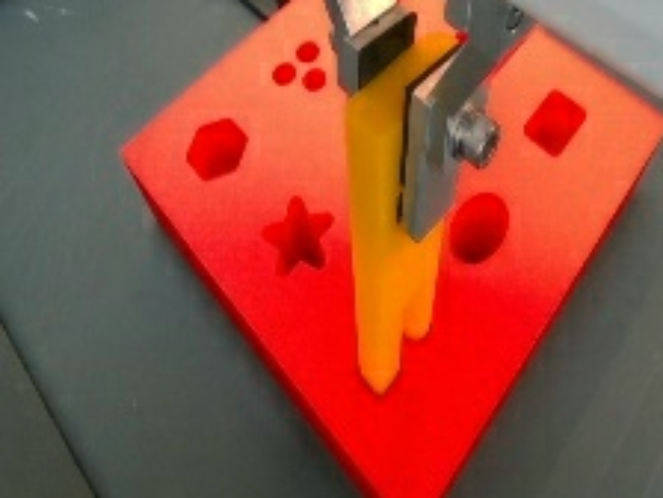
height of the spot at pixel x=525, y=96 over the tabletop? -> Approx. 4.9 centimeters
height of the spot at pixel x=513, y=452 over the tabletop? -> Approx. 0.0 centimeters
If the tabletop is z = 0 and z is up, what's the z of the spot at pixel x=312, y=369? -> Approx. 4.9 centimeters
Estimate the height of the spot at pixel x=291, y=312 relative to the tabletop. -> Approx. 4.9 centimeters
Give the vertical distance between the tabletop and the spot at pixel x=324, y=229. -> Approx. 4.1 centimeters
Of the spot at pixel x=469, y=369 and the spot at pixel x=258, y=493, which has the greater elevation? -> The spot at pixel x=469, y=369
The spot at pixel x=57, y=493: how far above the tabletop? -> Approx. 1.7 centimeters
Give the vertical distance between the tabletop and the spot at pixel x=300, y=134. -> Approx. 4.9 centimeters
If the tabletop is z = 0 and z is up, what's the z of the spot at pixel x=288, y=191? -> Approx. 4.9 centimeters
